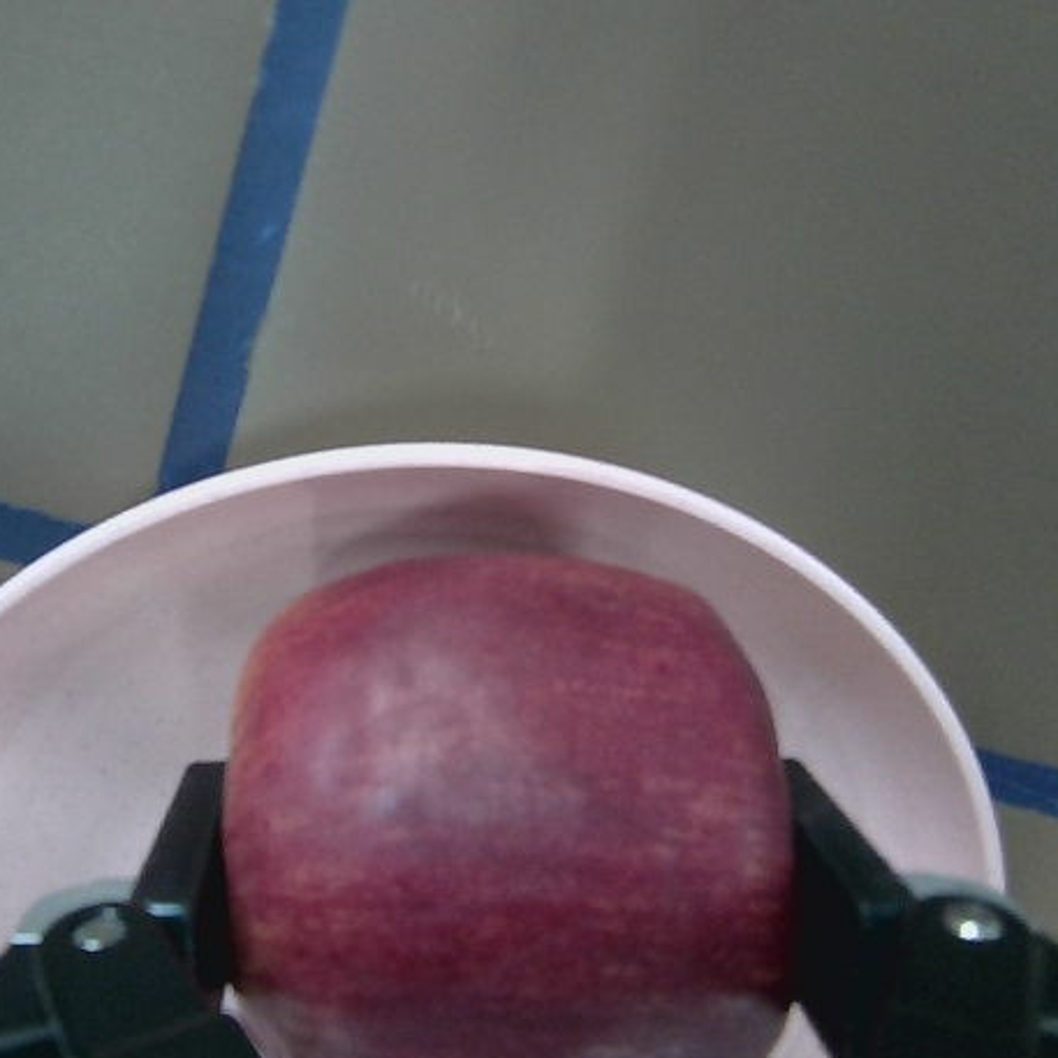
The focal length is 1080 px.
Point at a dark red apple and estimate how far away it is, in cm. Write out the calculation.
Position in the image: (512, 823)
Edge pixels: (225, 832), (788, 832)
Apparent span = 788 − 225 = 563 px
Actual span ≈ 6.6 cm
Distance from the camera = focal length × actual span ÷ apparent span = 1080 × 6.6 ÷ 563 = 12.7 cm
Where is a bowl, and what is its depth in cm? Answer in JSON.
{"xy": [12, 776], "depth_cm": 17.6}
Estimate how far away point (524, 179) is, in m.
0.165
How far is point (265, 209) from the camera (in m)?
0.163
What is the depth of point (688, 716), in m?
0.127
